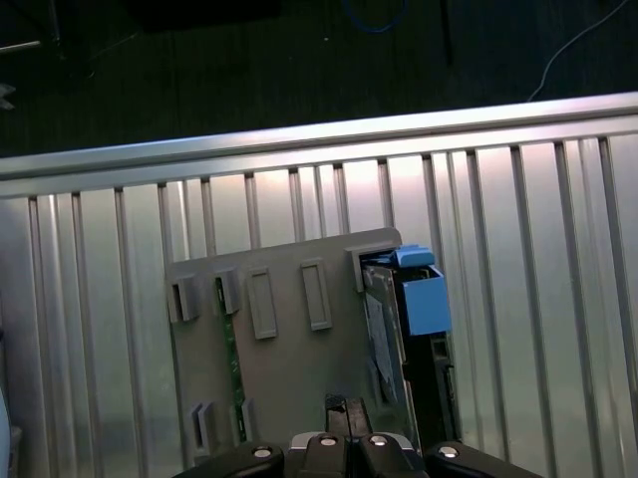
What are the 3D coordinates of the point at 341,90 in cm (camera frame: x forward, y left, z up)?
(112.8, -6.3, 44.1)

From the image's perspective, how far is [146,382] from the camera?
34.3cm

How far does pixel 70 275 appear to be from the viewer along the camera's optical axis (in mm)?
343

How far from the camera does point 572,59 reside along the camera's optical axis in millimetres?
1134

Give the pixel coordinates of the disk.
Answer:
(385, 339)

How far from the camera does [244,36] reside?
44.75 inches

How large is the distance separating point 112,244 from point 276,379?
186mm

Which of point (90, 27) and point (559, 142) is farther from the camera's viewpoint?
point (90, 27)

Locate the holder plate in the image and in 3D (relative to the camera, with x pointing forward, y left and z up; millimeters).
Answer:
(290, 349), at (335, 25, -89)

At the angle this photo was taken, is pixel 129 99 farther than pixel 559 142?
Yes

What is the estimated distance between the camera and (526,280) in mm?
345

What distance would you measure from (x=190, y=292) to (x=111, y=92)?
42.07 inches

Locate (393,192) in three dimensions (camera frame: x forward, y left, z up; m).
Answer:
(0.347, -0.065, 0.045)

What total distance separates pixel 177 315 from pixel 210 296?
0.032 m

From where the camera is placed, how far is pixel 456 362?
0.343 meters

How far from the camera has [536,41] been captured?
1137 millimetres

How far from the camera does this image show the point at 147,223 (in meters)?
0.345

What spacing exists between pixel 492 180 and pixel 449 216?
0.050 meters
